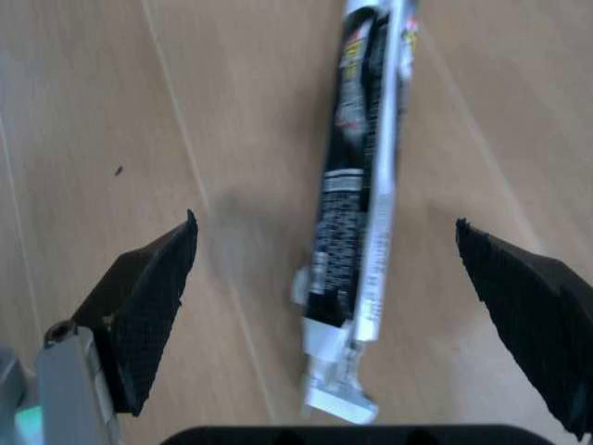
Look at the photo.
How do the tube at x=361, y=198 and the surface at x=212, y=385 compare, which is closer to the camera? The tube at x=361, y=198
What is the distance between the camera and the surface at x=540, y=361? (in cm) 7.9 centimetres
I need the depth offset of the surface at x=415, y=80 relative to the surface at x=542, y=386, please. (in cm) 9.7 centimetres
Estimate the camera's range to the surface at x=303, y=57. (in cm) 19.7 centimetres
How far does the surface at x=243, y=347 lie from the point of view of this shot? (in cm) 19.1 centimetres
